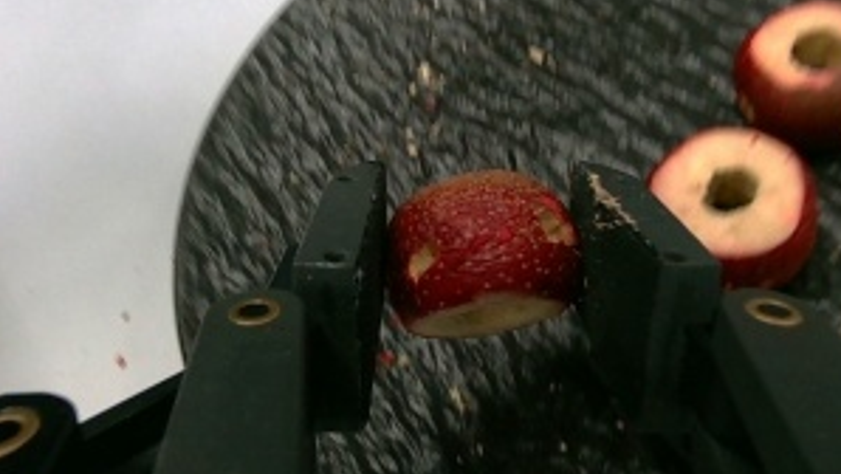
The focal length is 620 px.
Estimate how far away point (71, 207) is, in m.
0.23
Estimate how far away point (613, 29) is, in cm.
16.2
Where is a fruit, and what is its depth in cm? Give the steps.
Position in the image: (483, 277)
Edge pixels: (392, 264), (576, 241)
Span in pixels = sqrt((576 - 392)^2 + (264 - 241)^2) = 185 px
Actual span: about 2.7 cm
Depth = focal length * actual span / span in pixels = 620 * 2.7 / 185 = 9.0 cm
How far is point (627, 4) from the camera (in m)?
0.16
